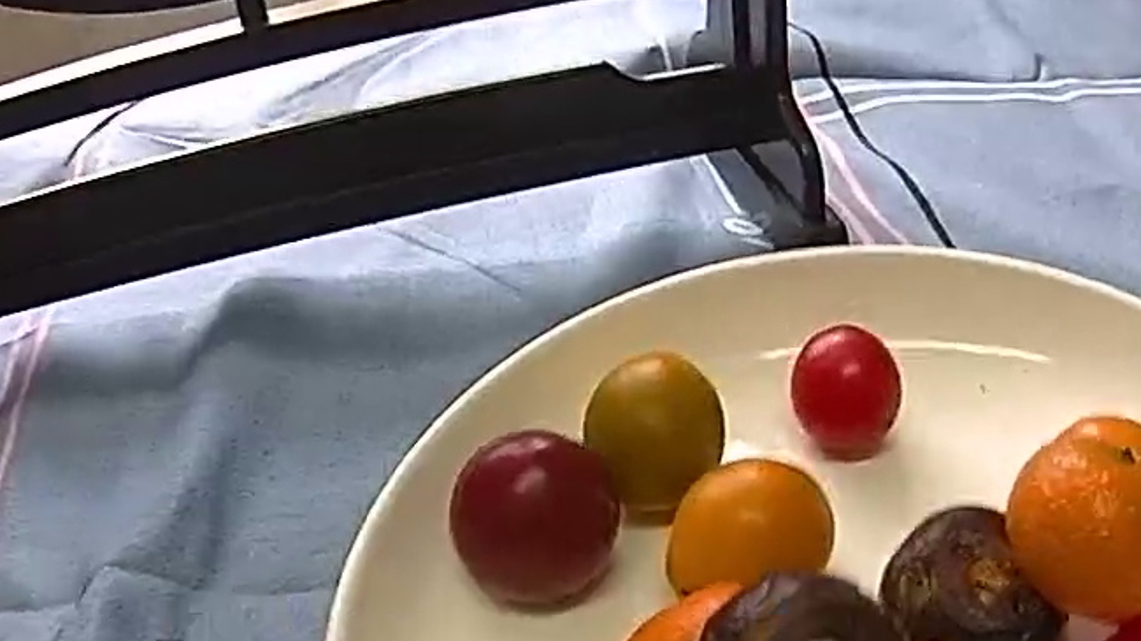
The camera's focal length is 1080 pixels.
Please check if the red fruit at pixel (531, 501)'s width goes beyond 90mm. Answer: No.
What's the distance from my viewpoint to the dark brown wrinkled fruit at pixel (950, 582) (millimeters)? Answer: 217
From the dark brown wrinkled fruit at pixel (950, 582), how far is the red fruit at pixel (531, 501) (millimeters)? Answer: 97
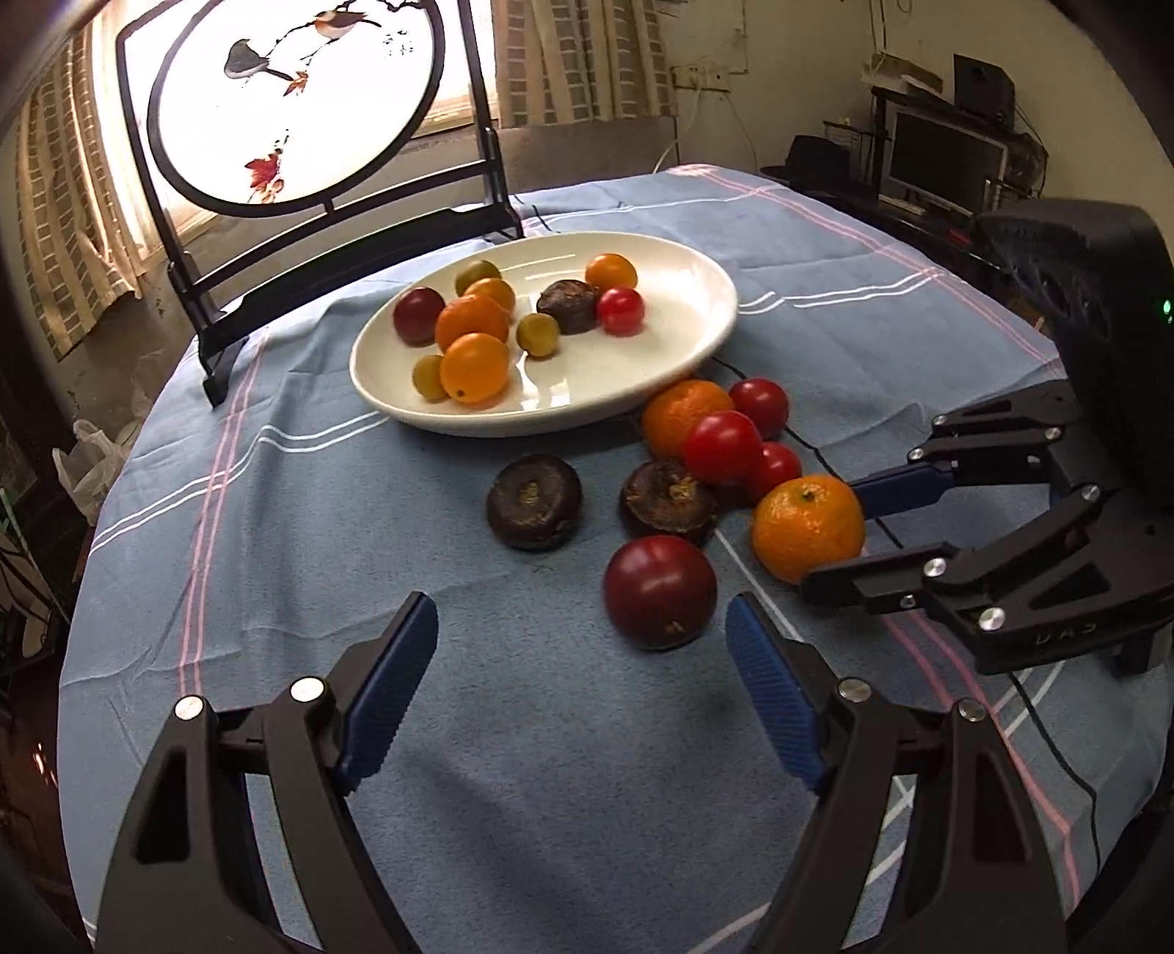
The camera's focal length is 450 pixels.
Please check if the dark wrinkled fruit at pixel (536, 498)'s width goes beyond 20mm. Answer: Yes.
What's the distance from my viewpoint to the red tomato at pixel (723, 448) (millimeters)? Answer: 163
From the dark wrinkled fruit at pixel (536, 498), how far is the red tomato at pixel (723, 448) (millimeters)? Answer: 77
